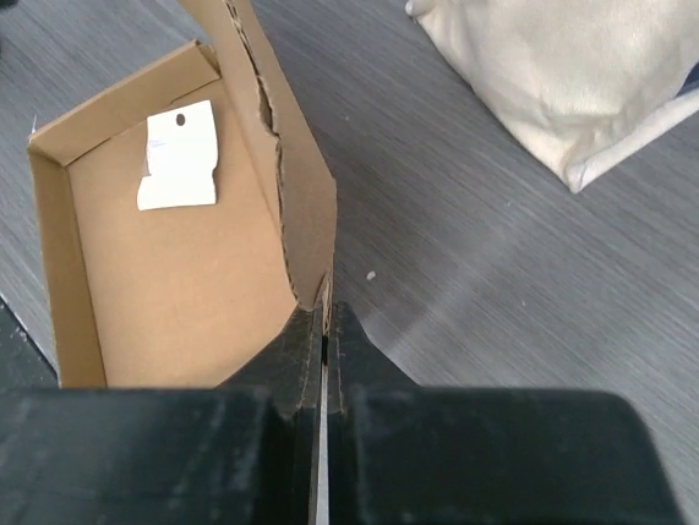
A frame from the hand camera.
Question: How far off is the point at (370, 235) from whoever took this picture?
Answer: Roughly 27.4cm.

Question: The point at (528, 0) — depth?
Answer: About 19.1cm.

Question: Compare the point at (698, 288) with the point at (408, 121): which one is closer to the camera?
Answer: The point at (698, 288) is the nearer one.

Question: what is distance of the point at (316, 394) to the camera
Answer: Approximately 7.7cm.

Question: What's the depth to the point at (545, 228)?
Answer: Around 25.2cm.

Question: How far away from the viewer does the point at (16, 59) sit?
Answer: That's 35.6cm.

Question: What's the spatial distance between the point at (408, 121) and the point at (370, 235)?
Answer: The distance is about 7.0cm.

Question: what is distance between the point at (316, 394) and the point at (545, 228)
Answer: I get 20.9cm.

